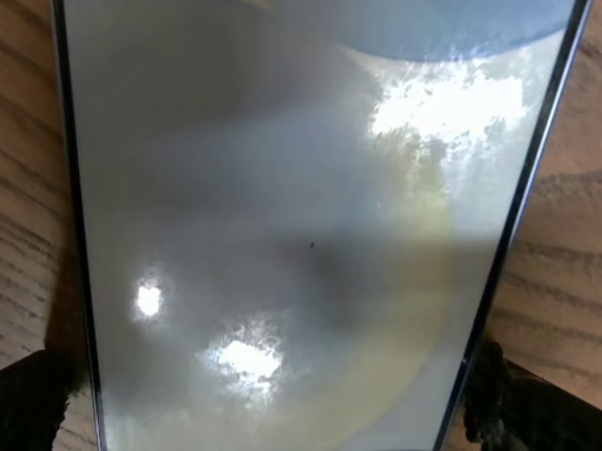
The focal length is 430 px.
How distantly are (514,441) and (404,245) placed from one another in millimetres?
45

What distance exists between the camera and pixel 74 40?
0.06 m

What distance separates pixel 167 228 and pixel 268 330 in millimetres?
27

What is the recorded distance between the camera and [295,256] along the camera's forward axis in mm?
76

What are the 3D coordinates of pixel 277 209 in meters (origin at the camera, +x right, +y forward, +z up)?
(-0.004, 0.073, 0.003)

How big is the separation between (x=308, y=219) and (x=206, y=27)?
1.33 inches

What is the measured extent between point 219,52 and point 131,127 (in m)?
0.02

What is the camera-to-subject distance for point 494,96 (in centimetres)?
6.8

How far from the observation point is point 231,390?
8.7cm

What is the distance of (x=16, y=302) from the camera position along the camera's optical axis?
88 mm

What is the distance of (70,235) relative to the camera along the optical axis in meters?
0.08

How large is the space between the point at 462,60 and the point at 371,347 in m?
0.05

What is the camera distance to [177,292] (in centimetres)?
7.9

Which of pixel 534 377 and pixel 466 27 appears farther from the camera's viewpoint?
pixel 534 377

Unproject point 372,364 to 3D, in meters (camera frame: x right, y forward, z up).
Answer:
(0.014, 0.085, -0.027)

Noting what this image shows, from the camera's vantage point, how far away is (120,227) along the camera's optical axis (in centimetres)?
7.4

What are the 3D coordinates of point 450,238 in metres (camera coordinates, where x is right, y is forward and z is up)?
(0.026, 0.077, -0.002)

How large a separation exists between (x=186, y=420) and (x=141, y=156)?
57mm

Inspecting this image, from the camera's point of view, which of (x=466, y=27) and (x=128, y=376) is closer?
(x=466, y=27)

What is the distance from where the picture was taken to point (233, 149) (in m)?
0.07
